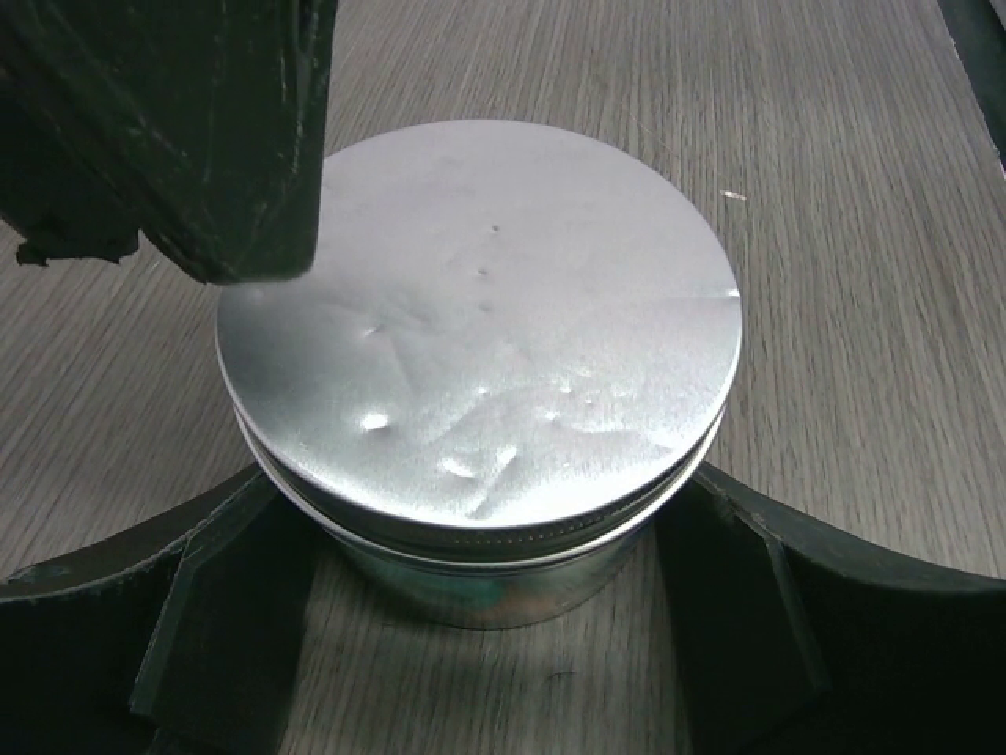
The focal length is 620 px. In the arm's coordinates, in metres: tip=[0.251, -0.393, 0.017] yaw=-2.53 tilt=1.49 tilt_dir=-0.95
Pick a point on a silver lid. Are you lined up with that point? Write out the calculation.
Silver lid: pixel (505, 345)
Going straight down, the gripper lands at: (490, 456)
Gap right in the image ≈ 0.005 m
Gap up in the image ≈ -0.015 m (measured parallel to the ground, though from here the point appears above the landing spot)
Image right, in the arm's axes = (cos(yaw), sin(yaw)) = (cos(-2.53), sin(-2.53)) = (-0.819, -0.574)
Image up, in the arm's axes = (-sin(yaw), cos(yaw)) = (0.574, -0.819)
Move = gap right × image right + gap up × image up = 0.005 × (-0.819, -0.574) + (-0.015) × (0.574, -0.819) = (-0.013, 0.009) m
Target = tip + move = (0.251, -0.393) + (-0.013, 0.009) = (0.238, -0.384) m
Length of the move = √((-0.013)² + 0.009²) = 0.016 m
Lined up (within 0.02 m)? 0.016 < 0.02, so yes
